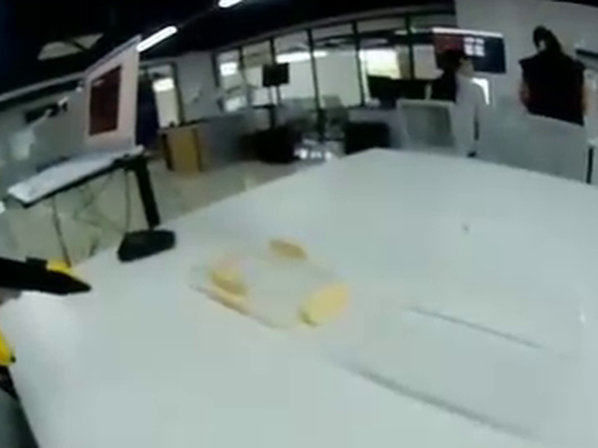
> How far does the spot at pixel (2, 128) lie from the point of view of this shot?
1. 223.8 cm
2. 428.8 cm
2.
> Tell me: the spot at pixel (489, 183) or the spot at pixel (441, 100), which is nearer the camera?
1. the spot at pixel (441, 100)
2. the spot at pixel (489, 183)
2.
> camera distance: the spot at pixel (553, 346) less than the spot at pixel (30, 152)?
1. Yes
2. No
1.
